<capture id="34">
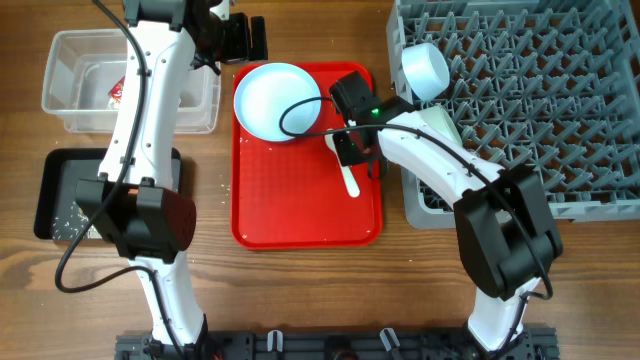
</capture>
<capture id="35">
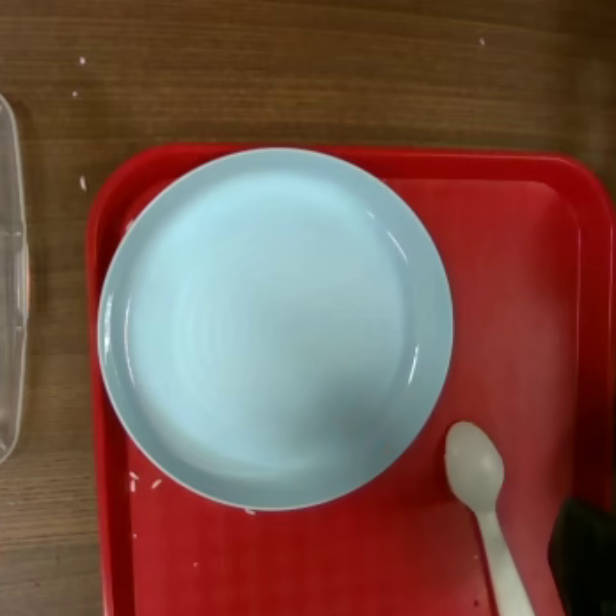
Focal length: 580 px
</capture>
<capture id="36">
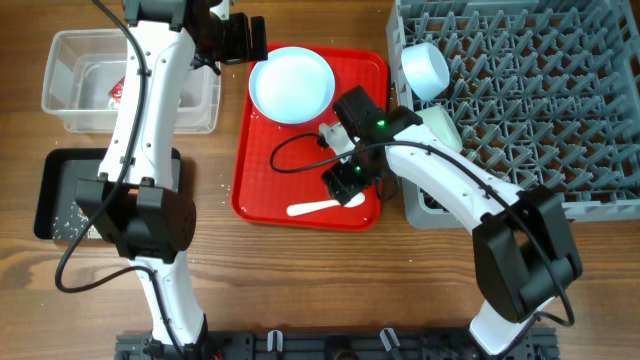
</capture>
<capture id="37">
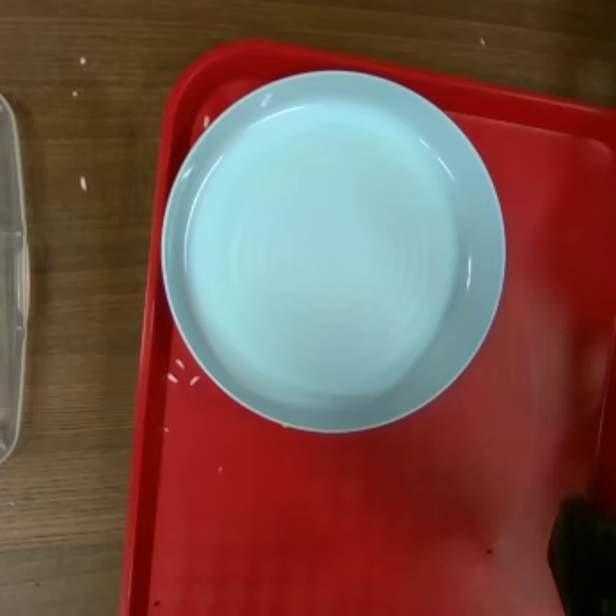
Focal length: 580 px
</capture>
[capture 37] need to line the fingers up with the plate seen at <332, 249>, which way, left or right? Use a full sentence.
Relative to my fingers, the plate seen at <332, 249> is on my right.
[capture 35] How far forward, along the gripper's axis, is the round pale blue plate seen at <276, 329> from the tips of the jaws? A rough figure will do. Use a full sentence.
Ignoring sideways offset, the round pale blue plate seen at <276, 329> is ahead of the fingertips along the approach axis by 208 millimeters.
